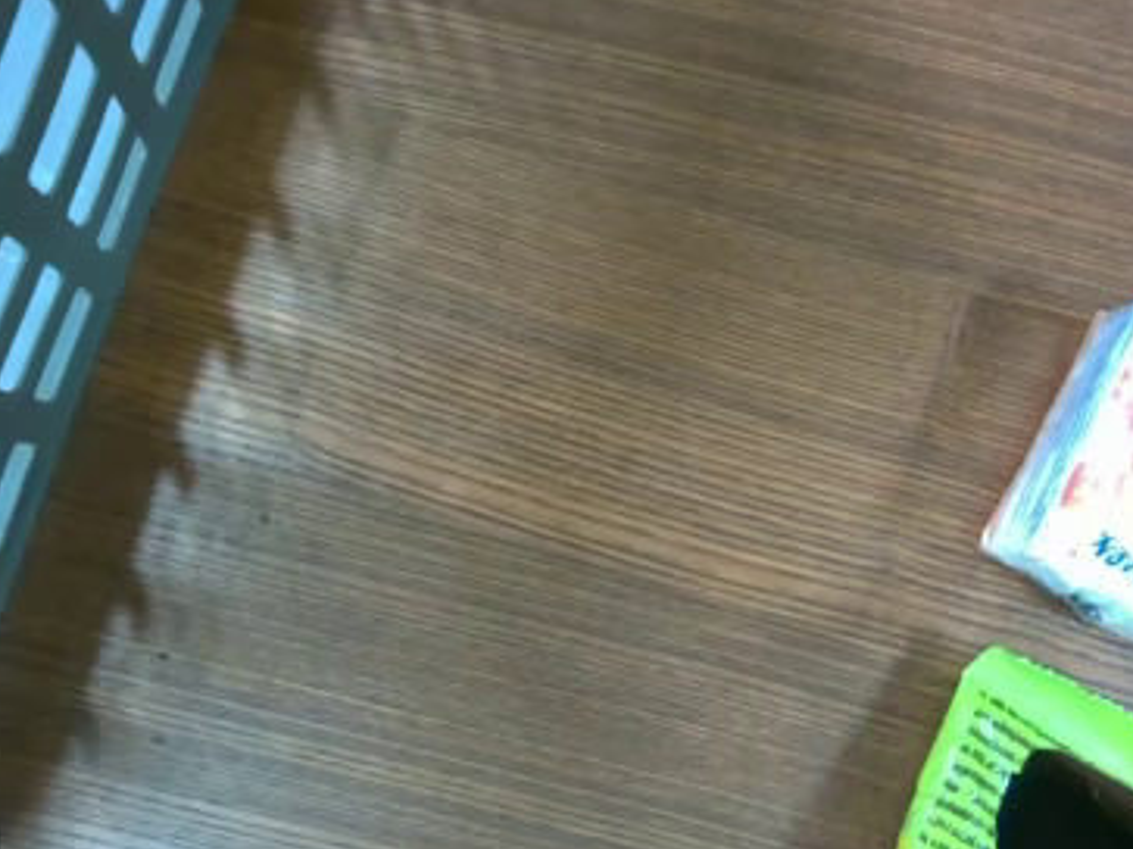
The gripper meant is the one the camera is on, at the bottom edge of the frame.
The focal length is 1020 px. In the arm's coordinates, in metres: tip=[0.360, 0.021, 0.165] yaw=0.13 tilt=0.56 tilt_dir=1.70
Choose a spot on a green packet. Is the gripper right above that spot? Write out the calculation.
Green packet: at (1022, 710)
Where the gripper would land: (495, 645)
Error right in the picture ≈ 0.130 m
Error up in the picture ≈ -0.013 m
Picture right, in the arm's axes = (cos(yaw), sin(yaw)) = (cos(0.13), sin(0.13)) = (0.992, 0.130)
Picture up, in the arm's axes = (-sin(yaw), cos(yaw)) = (-0.130, 0.992)
Move = error right × picture right + error up × picture up = 0.130 × (0.992, 0.130) + (-0.013) × (-0.130, 0.992) = (0.131, 0.004) m
New position = tip + move = (0.360, 0.021) + (0.131, 0.004) = (0.491, 0.025) m
Distance to move = √(0.131² + 0.004²) = 0.131 m
Lined up (within 0.02 m)? 0.131 ≥ 0.02, so no
